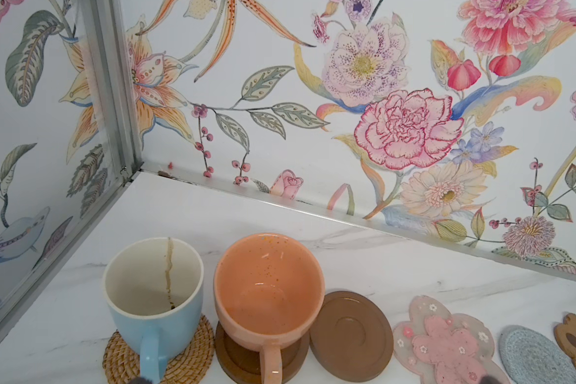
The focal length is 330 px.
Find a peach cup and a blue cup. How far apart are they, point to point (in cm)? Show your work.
Peach cup: at (267, 275), depth ≈ 41.5 cm
Blue cup: at (153, 277), depth ≈ 34.8 cm
Gap in the image plane ≈ 11.2 cm
Depth gap = 41.5 − 34.8 = 6.7 cm
Total distance = √(gap in the image plane² + depth gap²) = √(11.2² + 6.7²) = 13.1 cm
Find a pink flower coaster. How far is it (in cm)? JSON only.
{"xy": [444, 345], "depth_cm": 43.9}
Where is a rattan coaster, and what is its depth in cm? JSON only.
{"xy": [186, 370], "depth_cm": 34.6}
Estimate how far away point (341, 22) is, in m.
0.43
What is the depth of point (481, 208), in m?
0.59
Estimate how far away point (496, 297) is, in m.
0.52
